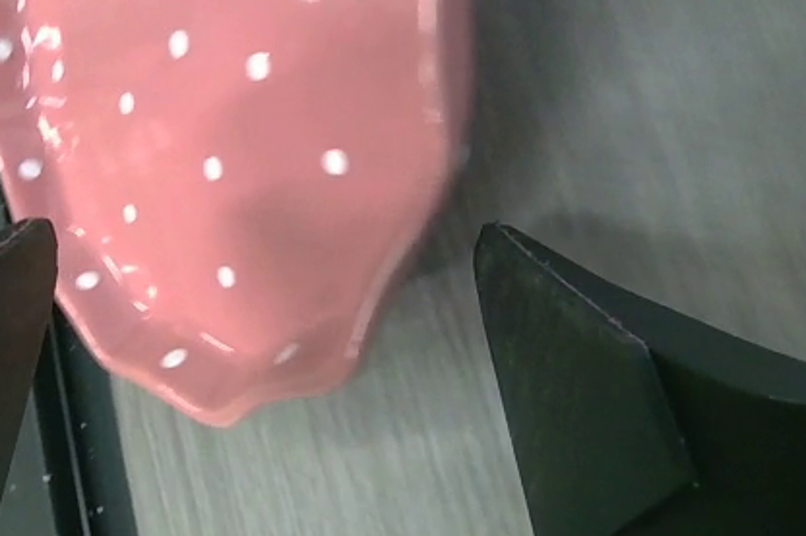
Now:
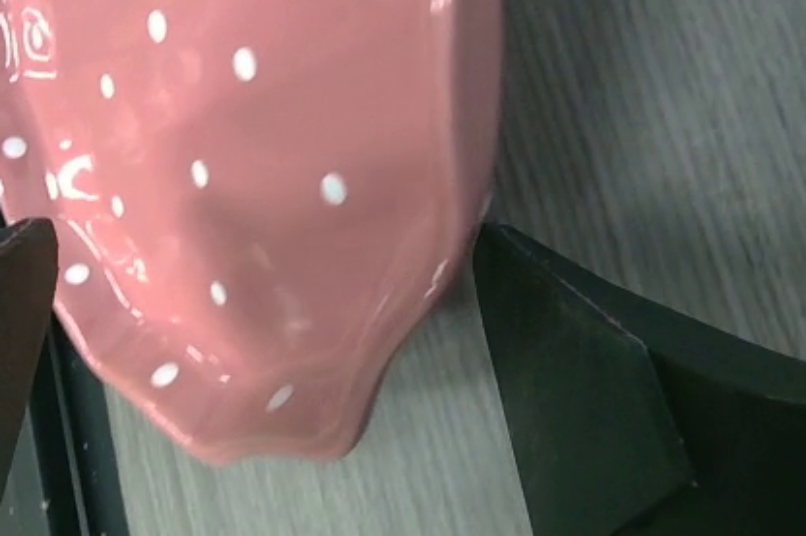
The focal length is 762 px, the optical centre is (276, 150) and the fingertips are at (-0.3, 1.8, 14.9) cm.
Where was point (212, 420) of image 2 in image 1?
[219, 390]
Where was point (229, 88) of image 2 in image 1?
[243, 87]
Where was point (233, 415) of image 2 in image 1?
[239, 381]
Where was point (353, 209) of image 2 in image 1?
[352, 185]
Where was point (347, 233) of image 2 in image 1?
[348, 205]
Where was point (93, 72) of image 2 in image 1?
[114, 91]
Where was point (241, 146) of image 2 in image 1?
[253, 138]
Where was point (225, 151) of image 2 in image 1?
[238, 145]
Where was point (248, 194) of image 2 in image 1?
[258, 180]
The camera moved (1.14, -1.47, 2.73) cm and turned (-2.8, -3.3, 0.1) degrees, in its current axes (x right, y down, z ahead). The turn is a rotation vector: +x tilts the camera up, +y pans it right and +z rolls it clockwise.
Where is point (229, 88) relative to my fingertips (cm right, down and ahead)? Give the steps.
In image 1: (243, 87)
Lens distortion: small
With the camera's turn undone = (243, 87) rotated by (2.8, 3.3, -0.1) degrees = (287, 49)
Parallax in x = 287 − 229 = 58 px
Pixels from centre = 287 − 276 = 11 px
Depth = (focal length × move right − pixels from centre × move ahead) ÷ parallax = (762 × 1.14 − 11 × 2.73) ÷ 58 = (868.68 − 30.03) ÷ 58 = 838.65 ÷ 58 = 14.5 cm
Right of the camera = (x − centre x) × depth ÷ focal length = (229 − 276) × 14.5 ÷ 762 = -0.9 cm
Down from the camera = (y − centre y) × depth ÷ focal length = (88 − 150) × 14.5 ÷ 762 = -1.2 cm
Offset = (right, down, depth) − fingertips = (-0.9, -1.2, 14.5) − (-0.3, 1.8, 14.9) = (-0.6, -3.0, -0.4) cm
Is that point where the fingertips would close? no
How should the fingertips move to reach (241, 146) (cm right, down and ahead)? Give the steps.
In image 1: (253, 138)
Lens distortion: small
With the camera's turn undone = (253, 138) rotated by (2.8, 3.3, -0.1) degrees = (297, 101)
Parallax in x = 297 − 241 = 56 px
Pixels from centre = 297 − 276 = 21 px
Depth = (focal length × move right − pixels from centre × move ahead) ÷ parallax = (762 × 1.14 − 21 × 2.73) ÷ 56 = (868.68 − 57.33) ÷ 56 = 811.35 ÷ 56 = 14.5 cm
Right of the camera = (x − centre x) × depth ÷ focal length = (241 − 276) × 14.5 ÷ 762 = -0.7 cm
Down from the camera = (y − centre y) × depth ÷ focal length = (146 − 150) × 14.5 ÷ 762 = -0.1 cm
Offset = (right, down, depth) − fingertips = (-0.7, -0.1, 14.5) − (-0.3, 1.8, 14.9) = (-0.4, -1.9, -0.4) cm
Is that point where the fingertips would close? maybe
